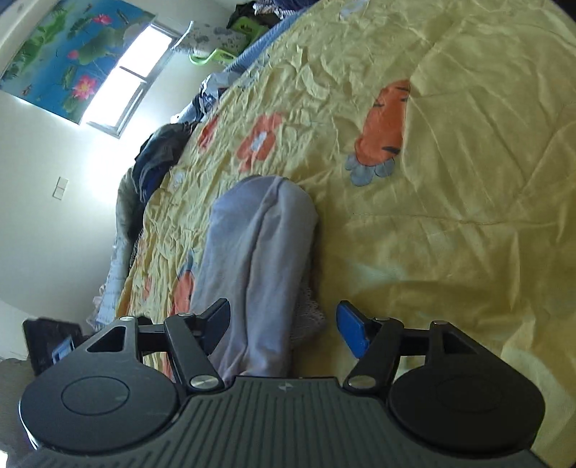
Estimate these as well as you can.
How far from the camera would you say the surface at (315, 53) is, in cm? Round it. 31 centimetres.
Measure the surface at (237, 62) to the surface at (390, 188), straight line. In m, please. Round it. 0.80 metres.
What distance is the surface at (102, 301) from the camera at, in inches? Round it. 45 inches.
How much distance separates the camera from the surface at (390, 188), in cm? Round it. 16 centimetres.
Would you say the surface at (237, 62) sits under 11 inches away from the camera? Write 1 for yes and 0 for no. 0
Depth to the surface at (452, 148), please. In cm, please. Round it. 13 centimetres.
